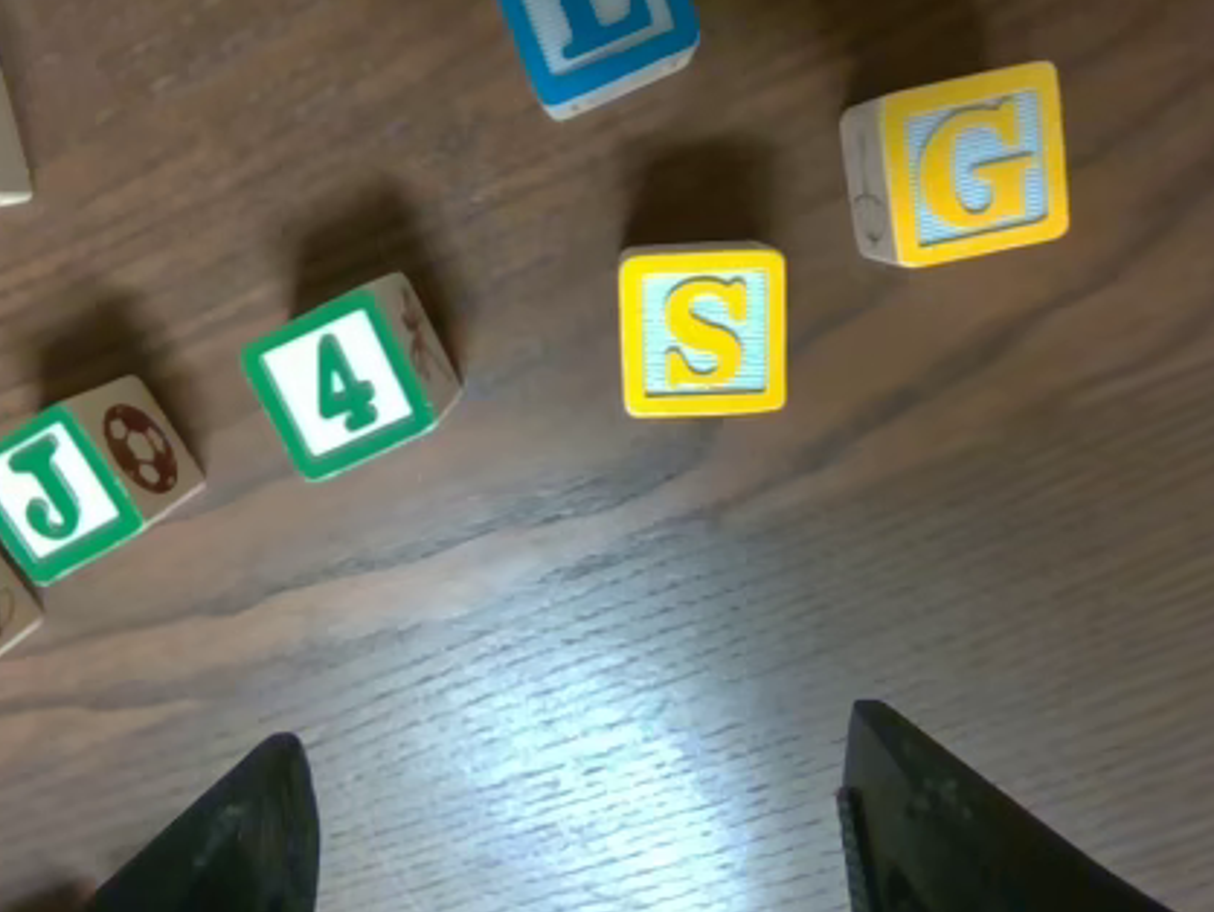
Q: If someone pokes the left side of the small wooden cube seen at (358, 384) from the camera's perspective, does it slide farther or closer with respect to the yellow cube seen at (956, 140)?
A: closer
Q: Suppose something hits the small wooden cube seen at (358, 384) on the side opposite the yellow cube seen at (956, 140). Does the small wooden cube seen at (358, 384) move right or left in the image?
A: right
